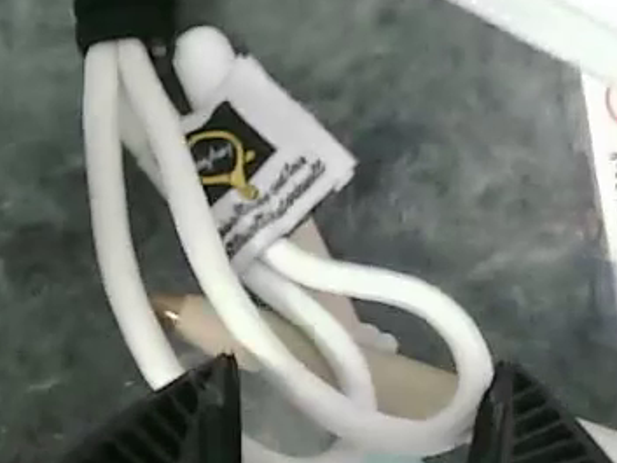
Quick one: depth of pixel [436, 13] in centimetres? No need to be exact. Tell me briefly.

Around 15 cm.

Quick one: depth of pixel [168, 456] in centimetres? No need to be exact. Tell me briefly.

Around 10 cm.

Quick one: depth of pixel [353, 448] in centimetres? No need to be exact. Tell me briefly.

Around 14 cm.

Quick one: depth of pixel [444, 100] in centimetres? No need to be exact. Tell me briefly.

Around 15 cm.

